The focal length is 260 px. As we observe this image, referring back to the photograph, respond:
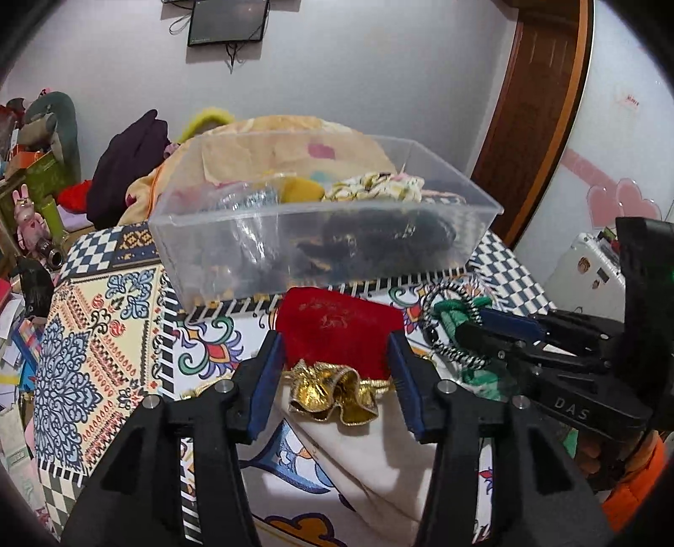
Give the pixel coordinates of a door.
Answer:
(535, 105)

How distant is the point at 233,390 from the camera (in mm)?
71

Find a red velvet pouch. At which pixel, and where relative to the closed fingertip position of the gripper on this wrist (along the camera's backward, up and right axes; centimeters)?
(337, 326), offset (0.6, 0.8, 0.0)

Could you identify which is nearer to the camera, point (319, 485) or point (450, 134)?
point (319, 485)

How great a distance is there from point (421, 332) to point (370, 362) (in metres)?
0.073

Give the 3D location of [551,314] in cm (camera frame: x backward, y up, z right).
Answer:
(-14.7, -3.3, 16.5)

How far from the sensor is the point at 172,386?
0.120m

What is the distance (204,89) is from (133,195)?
0.999 meters

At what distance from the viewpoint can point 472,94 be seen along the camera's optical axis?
1.525m

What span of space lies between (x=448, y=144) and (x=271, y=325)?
2.231 meters

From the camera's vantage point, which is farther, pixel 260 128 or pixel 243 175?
pixel 260 128

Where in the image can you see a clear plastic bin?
(320, 253)

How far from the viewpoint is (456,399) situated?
0.065 metres

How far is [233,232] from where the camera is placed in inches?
5.01

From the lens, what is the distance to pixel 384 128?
5.209 ft

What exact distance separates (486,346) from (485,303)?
55mm

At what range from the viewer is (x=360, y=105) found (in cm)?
140.7

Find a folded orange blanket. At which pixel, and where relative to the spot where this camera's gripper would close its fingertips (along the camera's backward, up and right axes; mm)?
(270, 139), offset (-106, 171, -69)

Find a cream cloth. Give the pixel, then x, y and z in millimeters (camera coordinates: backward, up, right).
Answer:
(379, 463), at (-93, -88, 19)

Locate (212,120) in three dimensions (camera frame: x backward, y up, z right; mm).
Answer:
(-1142, 840, -697)

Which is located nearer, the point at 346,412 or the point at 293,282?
the point at 346,412

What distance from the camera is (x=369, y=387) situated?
110 millimetres
